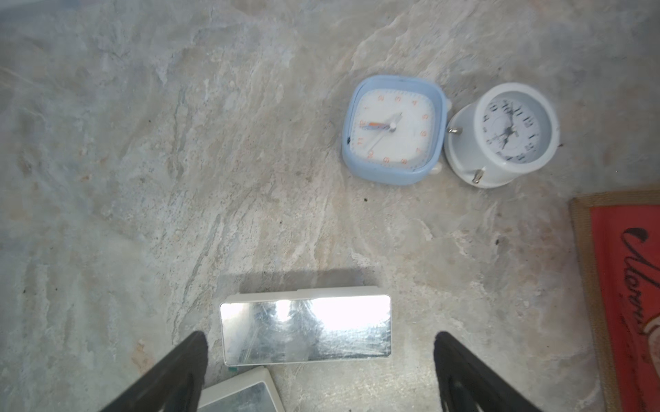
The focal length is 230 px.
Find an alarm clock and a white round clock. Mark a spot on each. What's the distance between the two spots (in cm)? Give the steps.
Alarm clock: at (395, 123), depth ≈ 21.7 cm
White round clock: at (503, 136), depth ≈ 21.5 cm
Offset across the image ≈ 10.0 cm
Depth offset = 21.7 − 21.5 = 0.2 cm
Distance = √(offset across the image² + depth offset²) = √(10.0² + 0.2²) = 10.0 cm
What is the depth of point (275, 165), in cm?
25.3
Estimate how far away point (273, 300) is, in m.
0.21
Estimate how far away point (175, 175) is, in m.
0.25
